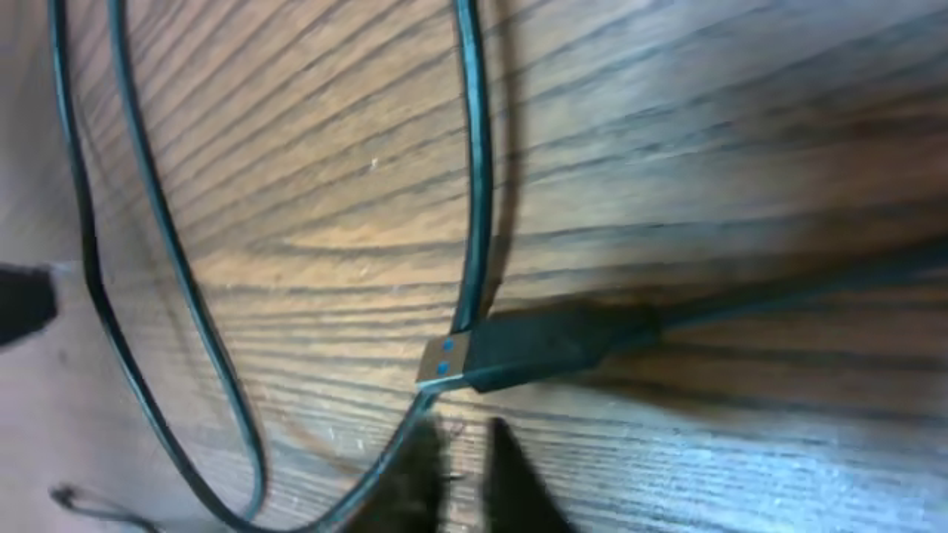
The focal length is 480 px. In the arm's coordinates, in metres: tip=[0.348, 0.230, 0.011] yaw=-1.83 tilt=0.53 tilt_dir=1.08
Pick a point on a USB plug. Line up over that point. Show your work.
USB plug: pixel (519, 353)
Going straight down, the gripper lands at: (514, 390)
Offset right in the picture: about 0.008 m
Offset up in the picture: about 0.020 m
Picture right, in the arm's axes = (cos(yaw), sin(yaw)) = (cos(-1.83), sin(-1.83)) = (-0.256, -0.967)
Picture up, in the arm's axes = (-sin(yaw), cos(yaw)) = (0.967, -0.256)
Move = offset right * picture right + offset up * picture up = 0.008 * (-0.256, -0.967) + 0.020 * (0.967, -0.256) = (0.017, -0.013) m
Target = tip + move = (0.348, 0.230) + (0.017, -0.013) = (0.365, 0.217) m
Distance to move = sqrt(0.017^2 + (-0.013)^2) = 0.021 m
Lined up to begin with (within 0.02 m)? 0.021 >= 0.02, so no
